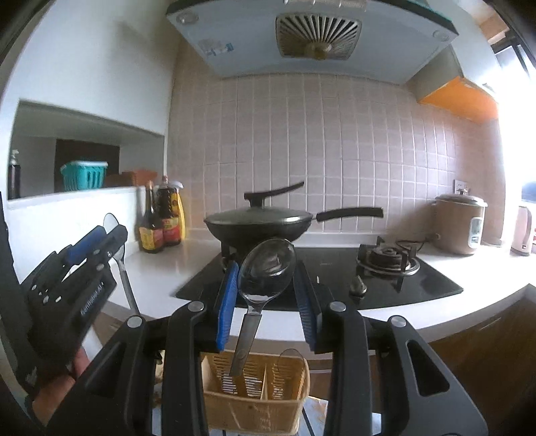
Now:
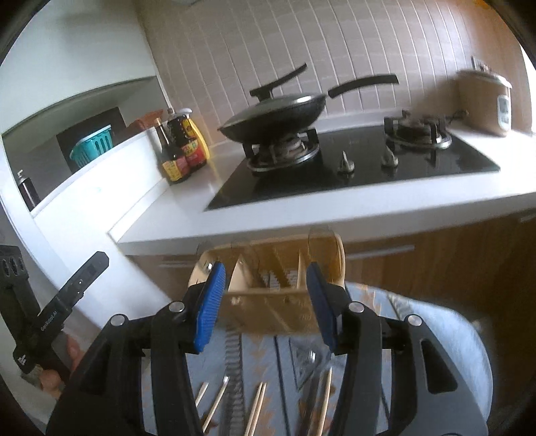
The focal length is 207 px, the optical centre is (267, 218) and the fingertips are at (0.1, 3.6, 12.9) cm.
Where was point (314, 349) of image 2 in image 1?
out of view
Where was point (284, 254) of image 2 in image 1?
[248, 363]
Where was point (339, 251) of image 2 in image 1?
[304, 371]
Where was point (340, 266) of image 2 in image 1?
[305, 385]
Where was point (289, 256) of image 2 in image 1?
[254, 366]
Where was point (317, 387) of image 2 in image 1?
out of view
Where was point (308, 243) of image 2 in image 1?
[275, 361]
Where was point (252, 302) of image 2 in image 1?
[217, 401]
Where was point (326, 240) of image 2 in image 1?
[294, 361]
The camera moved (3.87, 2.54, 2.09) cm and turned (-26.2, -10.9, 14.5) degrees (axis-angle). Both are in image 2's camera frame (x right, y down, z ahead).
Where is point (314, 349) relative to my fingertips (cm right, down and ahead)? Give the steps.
Match in image 1: out of view, so can't triangulate
Depth by eye ≈ 25.2 cm
Right of the camera ≈ 6.9 cm
Down from the camera ≈ 19.1 cm
From the fingertips = (right, down, depth) - fingertips = (6.9, 19.1, 25.2) - (0.1, 3.6, 12.9) = (6.8, 15.5, 12.3) cm
If I closed now, would that point be between the fingertips? no
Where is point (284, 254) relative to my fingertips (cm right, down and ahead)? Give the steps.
Match in image 1: (248, 363)
Lens distortion: too large to triangulate
Depth by eye ≈ 26.3 cm
Right of the camera = (x - centre x) × depth / focal length = (284 - 267) × 26.3 / 207 = 2.2 cm
Down from the camera = (y - centre y) × depth / focal length = (254 - 218) × 26.3 / 207 = 4.6 cm
From the fingertips = (right, down, depth) - fingertips = (2.2, 4.6, 26.3) - (0.1, 3.6, 12.9) = (2.1, 1.0, 13.4) cm
If I closed now, would that point be between the fingertips? no
